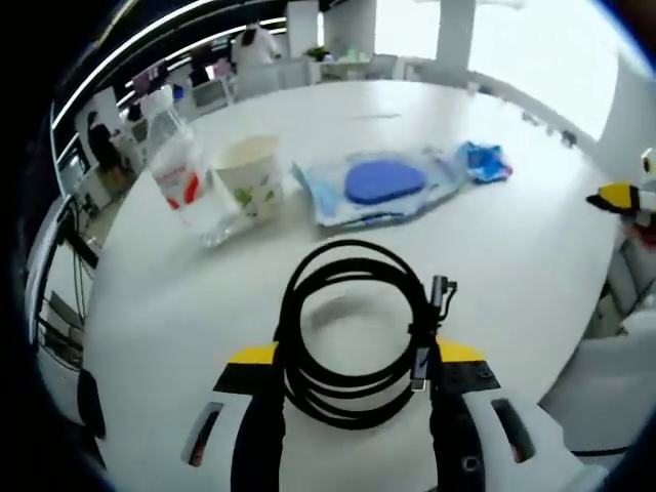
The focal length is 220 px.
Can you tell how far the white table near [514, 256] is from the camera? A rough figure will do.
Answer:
20 centimetres.
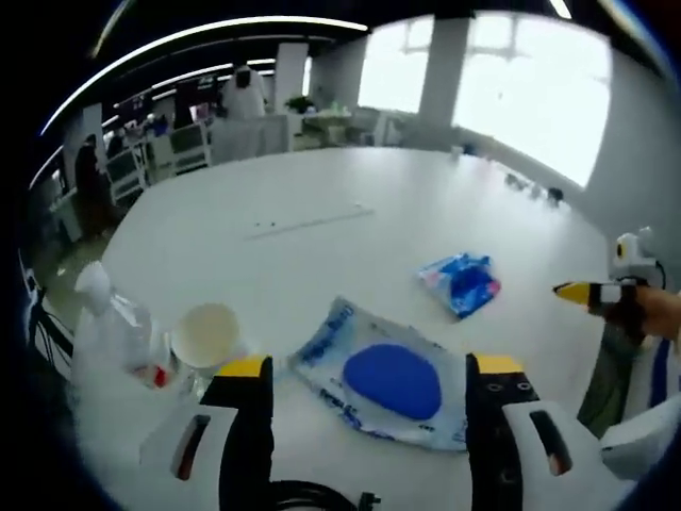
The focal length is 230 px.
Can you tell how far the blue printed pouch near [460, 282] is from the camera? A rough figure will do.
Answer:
32 centimetres.
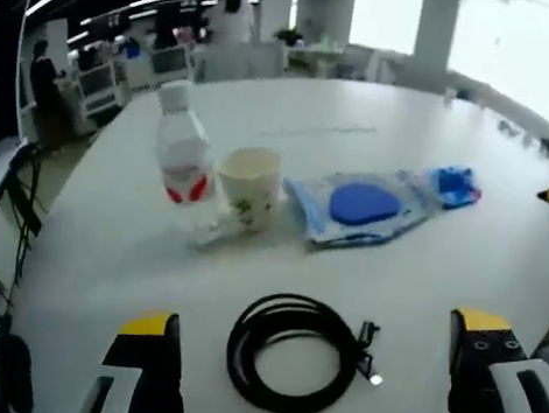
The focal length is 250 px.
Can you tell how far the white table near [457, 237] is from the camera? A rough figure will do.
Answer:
28 centimetres.
